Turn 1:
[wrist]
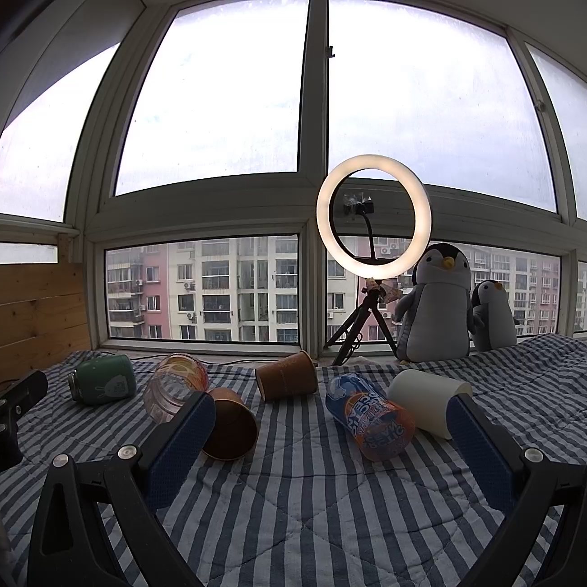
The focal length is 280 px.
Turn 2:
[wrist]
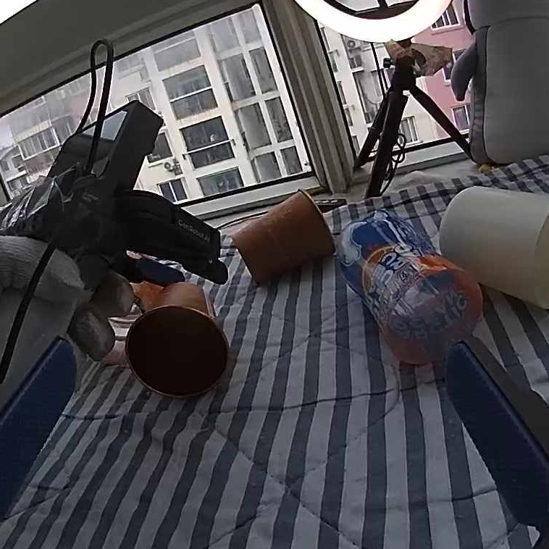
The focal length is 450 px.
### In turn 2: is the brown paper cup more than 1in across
yes

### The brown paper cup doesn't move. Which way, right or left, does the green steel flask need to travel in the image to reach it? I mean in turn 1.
right

